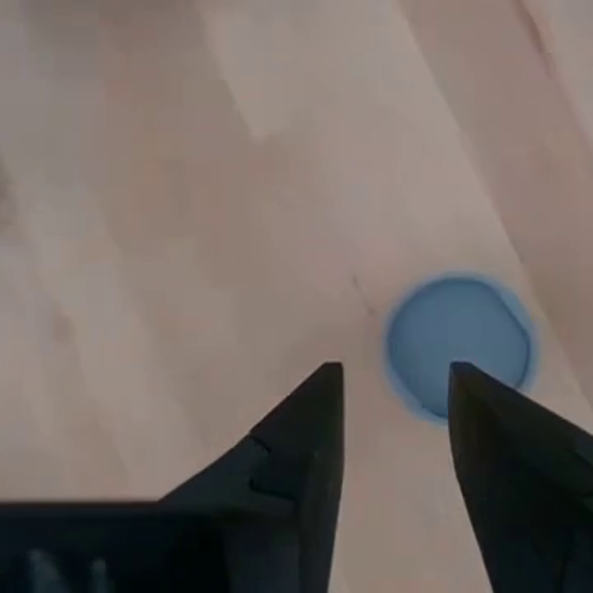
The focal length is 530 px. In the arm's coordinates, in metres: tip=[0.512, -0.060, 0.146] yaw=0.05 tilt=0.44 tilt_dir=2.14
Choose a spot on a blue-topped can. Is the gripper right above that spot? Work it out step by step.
Blue-topped can: at (460, 343)
Spot straight below the gripper: (432, 341)
Error right in the image ≈ 0.011 m
Error up in the image ≈ -0.001 m
Image right, in the arm's axes = (cos(yaw), sin(yaw)) = (cos(0.05), sin(0.05)) = (0.999, 0.050)
Image up, in the arm's axes = (-sin(yaw), cos(yaw)) = (-0.050, 0.999)
Move = error right × image right + error up × image up = 0.011 × (0.999, 0.050) + (-0.001) × (-0.050, 0.999) = (0.011, 0.000) m
Goal = tip + move = (0.512, -0.060) + (0.011, 0.000) = (0.523, -0.060) m
Length of the move = √(0.011² + 0.000²) = 0.011 m
Lined up (within 0.02 m)? 0.011 < 0.02, so yes
